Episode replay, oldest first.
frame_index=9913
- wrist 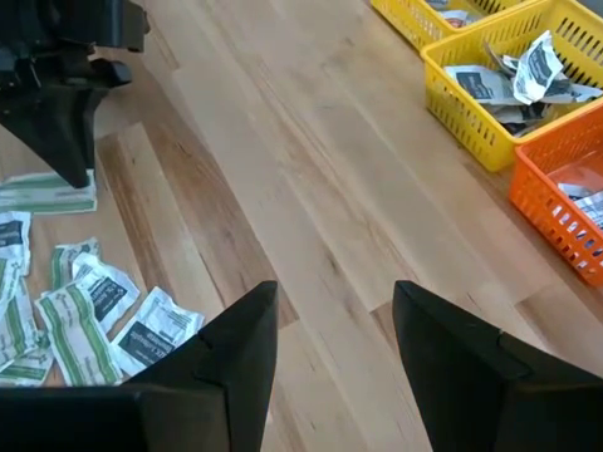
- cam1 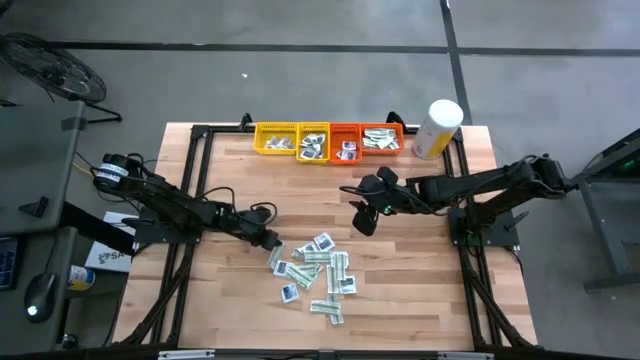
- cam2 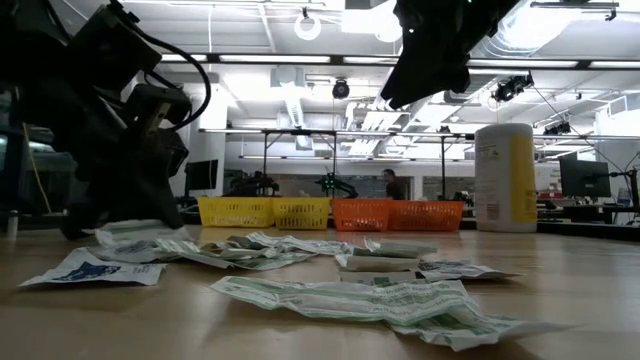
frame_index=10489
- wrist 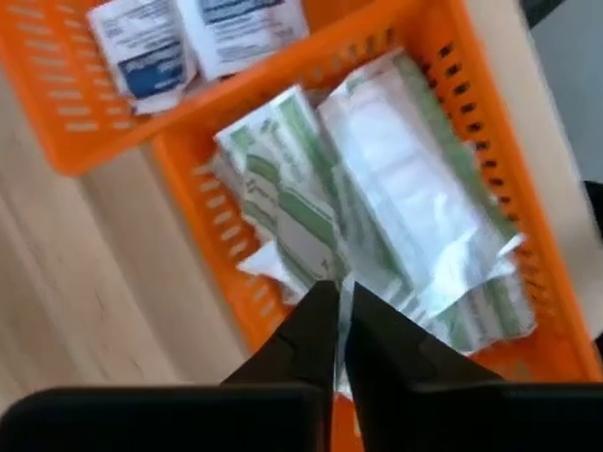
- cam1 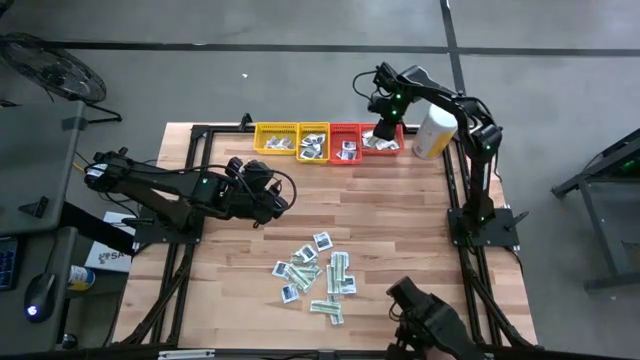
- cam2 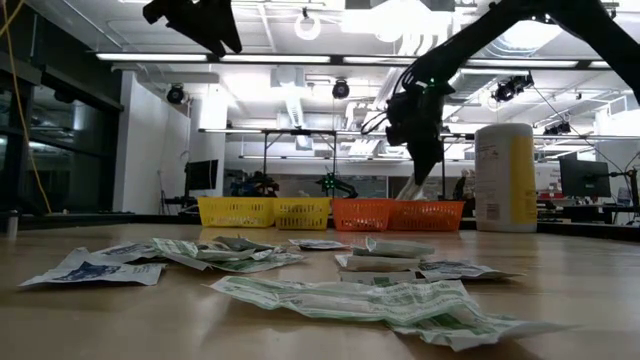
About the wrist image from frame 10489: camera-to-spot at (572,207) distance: 183 millimeters
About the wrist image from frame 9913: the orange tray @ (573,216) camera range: 256 millimeters
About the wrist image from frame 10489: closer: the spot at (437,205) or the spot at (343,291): the spot at (343,291)
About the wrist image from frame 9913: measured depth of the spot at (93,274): 299 millimeters
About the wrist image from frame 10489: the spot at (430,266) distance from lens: 137 millimeters
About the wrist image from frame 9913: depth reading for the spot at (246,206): 325 millimeters
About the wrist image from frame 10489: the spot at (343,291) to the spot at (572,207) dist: 143 millimeters
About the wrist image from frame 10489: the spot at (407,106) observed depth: 144 millimeters
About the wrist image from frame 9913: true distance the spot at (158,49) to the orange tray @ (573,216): 397 millimeters
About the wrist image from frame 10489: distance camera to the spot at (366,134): 145 millimeters
